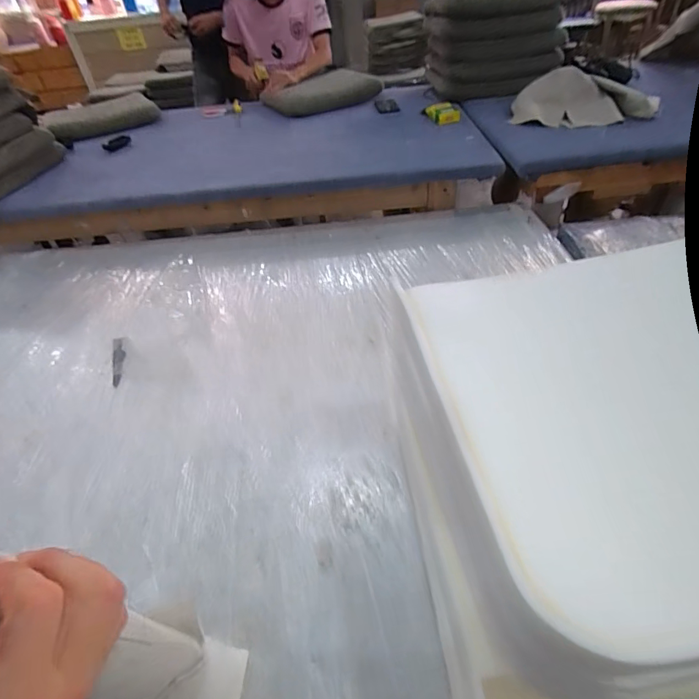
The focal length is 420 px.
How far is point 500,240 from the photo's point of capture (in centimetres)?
111.8

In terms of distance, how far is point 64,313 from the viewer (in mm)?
1076

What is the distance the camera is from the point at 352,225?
123.3 cm

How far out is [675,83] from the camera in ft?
4.581

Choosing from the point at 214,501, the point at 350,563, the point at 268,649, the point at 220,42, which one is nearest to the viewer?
the point at 268,649

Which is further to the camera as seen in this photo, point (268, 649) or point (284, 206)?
point (284, 206)

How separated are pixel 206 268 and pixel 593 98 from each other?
51.64 inches

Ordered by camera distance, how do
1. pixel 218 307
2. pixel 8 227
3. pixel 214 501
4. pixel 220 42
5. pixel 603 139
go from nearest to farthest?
pixel 214 501 < pixel 218 307 < pixel 603 139 < pixel 8 227 < pixel 220 42

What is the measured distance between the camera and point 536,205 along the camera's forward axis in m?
1.270

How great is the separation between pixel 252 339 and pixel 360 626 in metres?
0.613

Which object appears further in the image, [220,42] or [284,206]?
[220,42]

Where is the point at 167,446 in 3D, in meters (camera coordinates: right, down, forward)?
(-0.320, 0.169, 0.734)

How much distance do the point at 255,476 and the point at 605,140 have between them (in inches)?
50.43

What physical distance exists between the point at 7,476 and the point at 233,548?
16.80 inches

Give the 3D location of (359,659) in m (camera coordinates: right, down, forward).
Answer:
(0.012, 0.358, 0.484)

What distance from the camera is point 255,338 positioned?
94.8 centimetres

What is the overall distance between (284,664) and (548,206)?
1.293 meters

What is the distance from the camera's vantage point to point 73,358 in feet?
3.134

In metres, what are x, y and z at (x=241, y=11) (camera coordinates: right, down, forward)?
(-0.494, -1.545, 1.913)

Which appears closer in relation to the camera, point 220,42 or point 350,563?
point 350,563

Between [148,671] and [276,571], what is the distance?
0.736 ft

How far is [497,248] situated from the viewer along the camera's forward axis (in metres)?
1.114

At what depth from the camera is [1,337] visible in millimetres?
1037
